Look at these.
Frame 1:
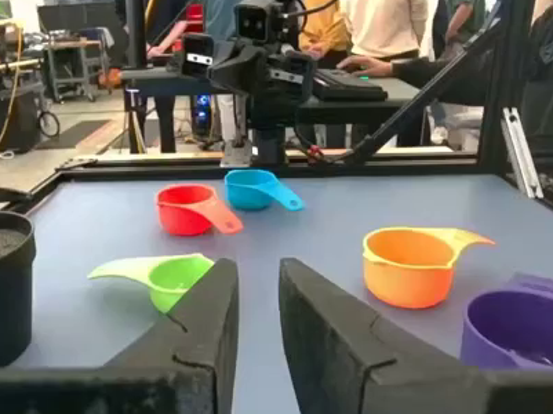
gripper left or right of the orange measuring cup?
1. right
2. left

2

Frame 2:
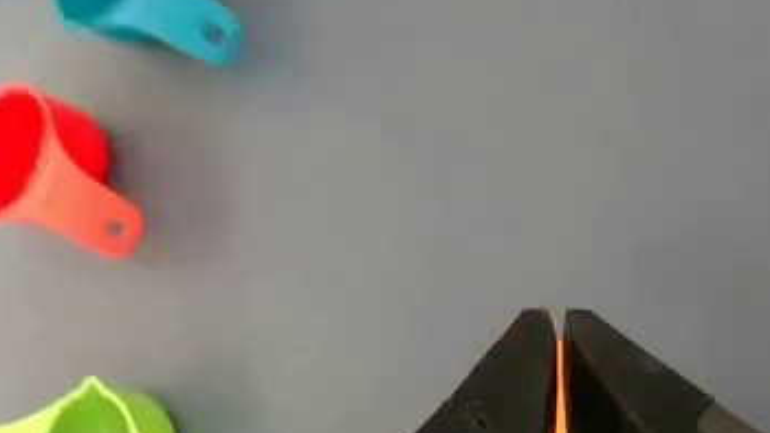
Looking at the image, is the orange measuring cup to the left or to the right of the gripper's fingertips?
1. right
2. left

2

